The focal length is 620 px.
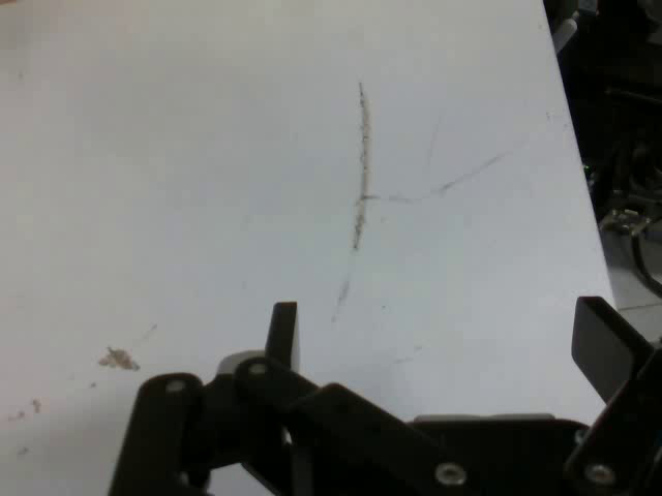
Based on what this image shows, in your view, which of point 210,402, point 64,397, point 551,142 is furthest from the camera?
point 551,142

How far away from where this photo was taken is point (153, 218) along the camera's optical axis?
0.346 m

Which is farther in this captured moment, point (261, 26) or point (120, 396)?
point (261, 26)

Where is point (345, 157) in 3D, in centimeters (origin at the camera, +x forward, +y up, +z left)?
(35.9, 5.2, -0.8)

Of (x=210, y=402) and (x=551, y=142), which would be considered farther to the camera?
(x=551, y=142)

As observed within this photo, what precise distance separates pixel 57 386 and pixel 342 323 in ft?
0.494

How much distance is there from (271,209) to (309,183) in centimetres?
2.6

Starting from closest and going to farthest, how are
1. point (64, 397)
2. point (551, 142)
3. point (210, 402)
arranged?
point (210, 402) → point (64, 397) → point (551, 142)

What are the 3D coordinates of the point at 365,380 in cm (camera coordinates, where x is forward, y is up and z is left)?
(33.1, -7.1, -1.8)

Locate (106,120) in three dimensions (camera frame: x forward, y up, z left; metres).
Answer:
(0.357, 0.072, 0.128)

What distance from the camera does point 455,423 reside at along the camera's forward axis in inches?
4.58

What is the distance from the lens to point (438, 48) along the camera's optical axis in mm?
377

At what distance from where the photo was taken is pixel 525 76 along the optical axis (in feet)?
1.232

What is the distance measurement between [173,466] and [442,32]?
13.19 inches

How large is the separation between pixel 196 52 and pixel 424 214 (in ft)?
0.538

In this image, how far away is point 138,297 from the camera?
336 mm

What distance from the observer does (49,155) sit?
351 mm

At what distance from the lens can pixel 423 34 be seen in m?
0.378

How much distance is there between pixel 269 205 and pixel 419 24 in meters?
0.145

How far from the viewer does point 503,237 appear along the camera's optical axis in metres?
0.353

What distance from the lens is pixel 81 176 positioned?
13.75 inches

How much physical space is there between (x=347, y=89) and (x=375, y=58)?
2.7cm
